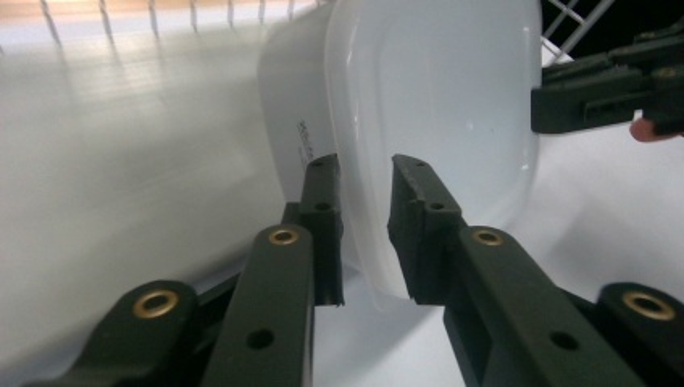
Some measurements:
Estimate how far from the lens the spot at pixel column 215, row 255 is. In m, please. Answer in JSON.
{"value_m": 0.147}

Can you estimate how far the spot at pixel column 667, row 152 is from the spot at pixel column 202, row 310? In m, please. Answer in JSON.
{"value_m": 0.490}

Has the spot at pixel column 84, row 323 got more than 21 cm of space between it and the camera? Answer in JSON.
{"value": false}

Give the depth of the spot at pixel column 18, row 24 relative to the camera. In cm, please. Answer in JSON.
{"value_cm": 18.8}

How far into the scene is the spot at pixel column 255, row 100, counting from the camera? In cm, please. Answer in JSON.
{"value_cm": 20.8}

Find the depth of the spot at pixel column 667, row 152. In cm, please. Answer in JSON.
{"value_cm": 37.3}

